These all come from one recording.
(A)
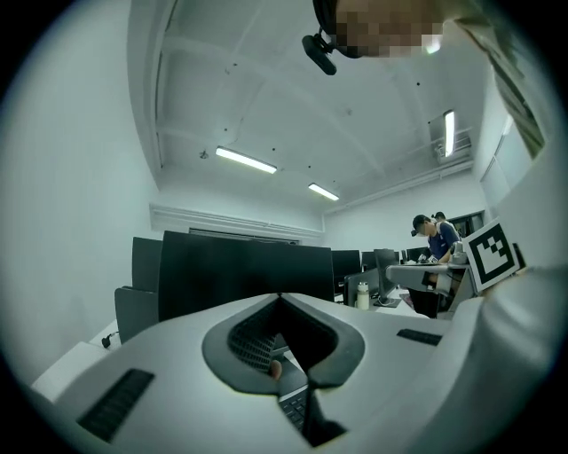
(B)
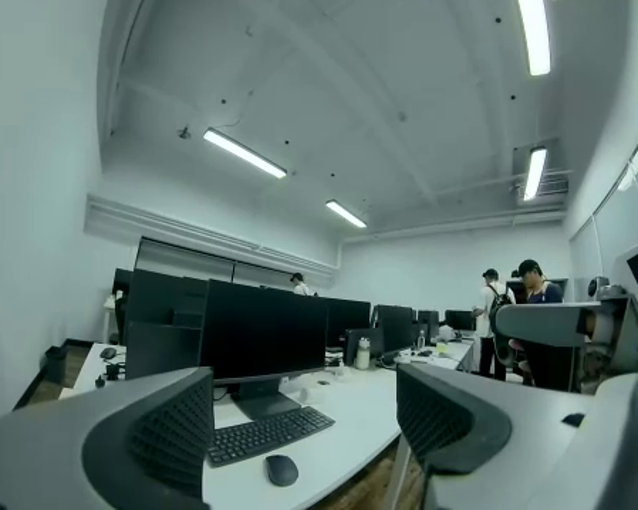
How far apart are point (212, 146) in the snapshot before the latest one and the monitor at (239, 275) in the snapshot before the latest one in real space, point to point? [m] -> 3.1 m
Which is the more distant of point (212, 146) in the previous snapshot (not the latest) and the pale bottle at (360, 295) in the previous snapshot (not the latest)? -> point (212, 146) in the previous snapshot (not the latest)
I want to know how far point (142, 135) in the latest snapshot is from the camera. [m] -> 2.6 m
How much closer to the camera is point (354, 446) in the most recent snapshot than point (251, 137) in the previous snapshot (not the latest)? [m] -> 1.9 m
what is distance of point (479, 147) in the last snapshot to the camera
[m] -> 2.6 m
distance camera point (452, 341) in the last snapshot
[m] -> 2.7 m
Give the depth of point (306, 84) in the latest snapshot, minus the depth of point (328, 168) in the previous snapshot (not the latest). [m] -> -1.1 m
